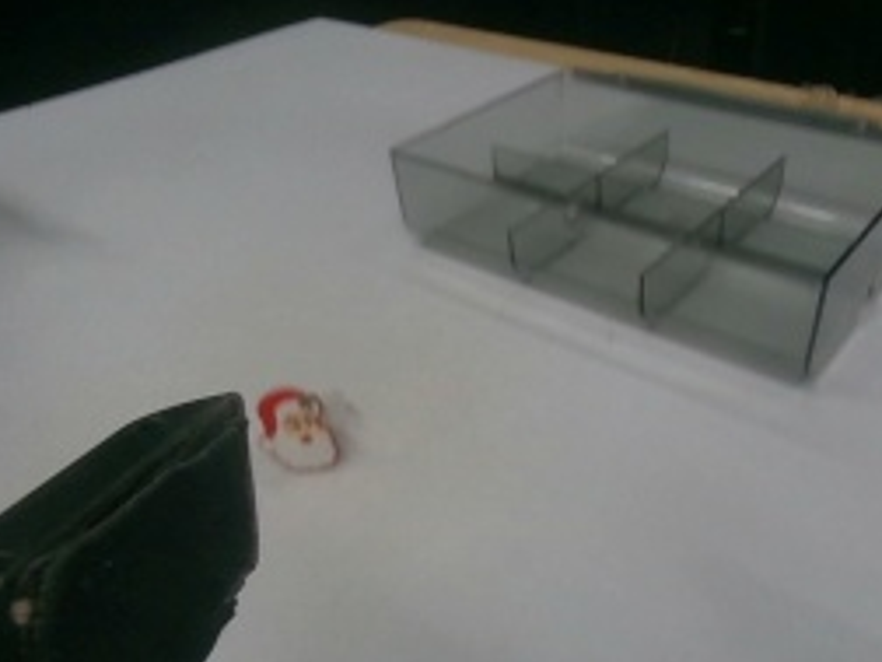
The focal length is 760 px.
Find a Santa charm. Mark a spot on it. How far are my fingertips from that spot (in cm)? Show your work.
Where the fingertips would meet: pixel (605, 425), depth: about 11.2 cm
Santa charm: pixel (295, 443), depth: about 22.5 cm
Forward = object depth - fingertip depth = 22.5 - 11.2 = 11.3 cm
Right of the fingertips: about -8.3 cm
Down from the fingertips: about 1.2 cm
Straight-line distance = sqrt(forward^2 + right^2 + down^2) = sqrt(11.3^2 + (-8.3)^2 + 1.2^2) = 14.1 cm
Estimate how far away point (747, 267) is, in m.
0.235
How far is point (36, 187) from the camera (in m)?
0.405
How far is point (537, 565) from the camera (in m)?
0.202
